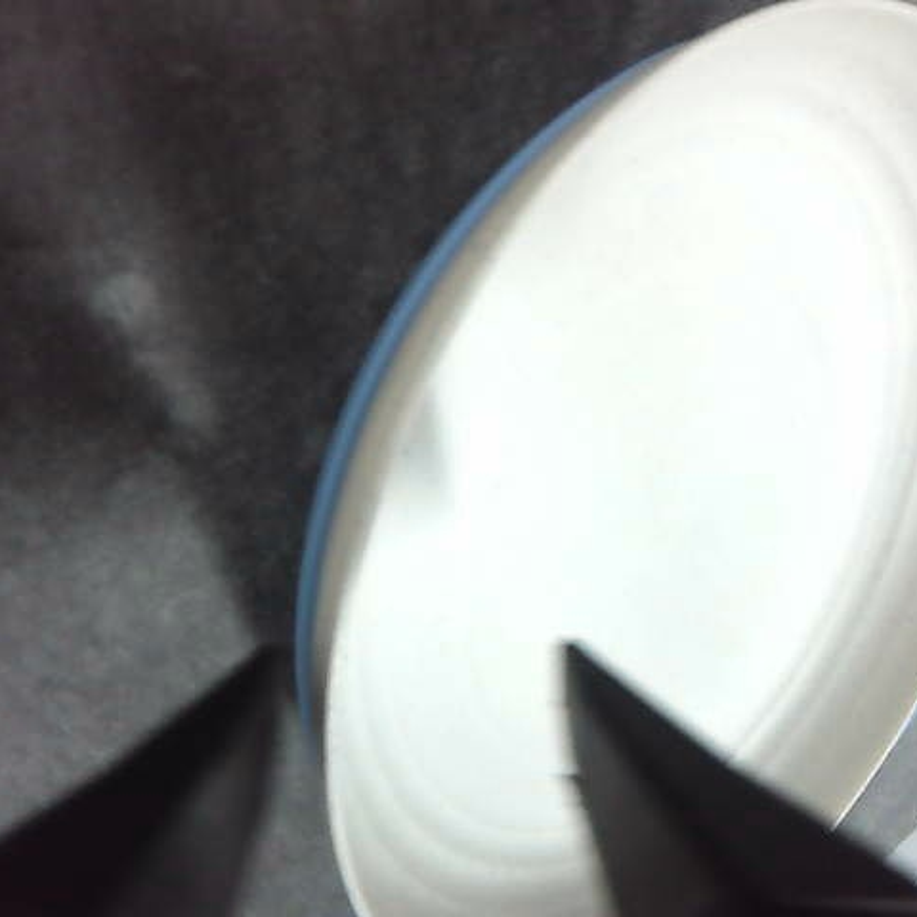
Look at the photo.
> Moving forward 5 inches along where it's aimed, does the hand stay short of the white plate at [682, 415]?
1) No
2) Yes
1
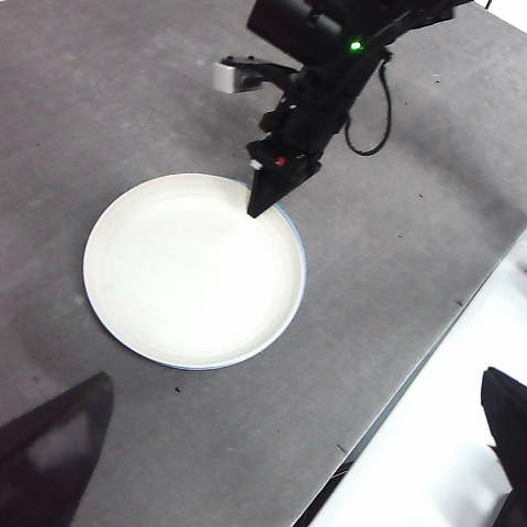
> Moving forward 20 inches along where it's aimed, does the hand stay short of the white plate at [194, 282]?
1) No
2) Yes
1
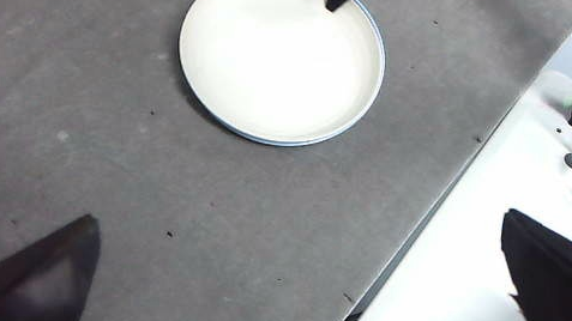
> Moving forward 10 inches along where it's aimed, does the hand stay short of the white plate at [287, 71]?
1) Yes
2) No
1
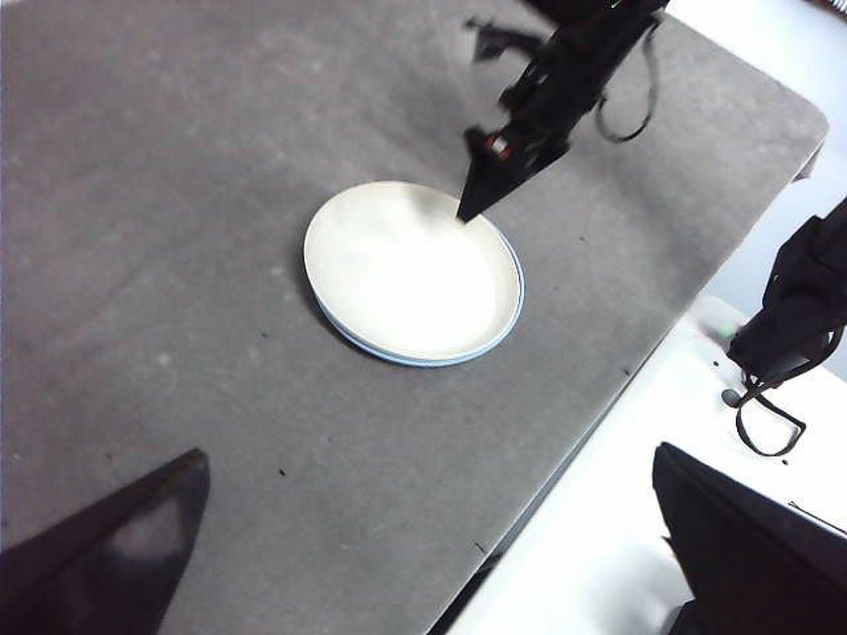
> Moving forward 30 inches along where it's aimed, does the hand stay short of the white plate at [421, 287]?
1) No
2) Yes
1
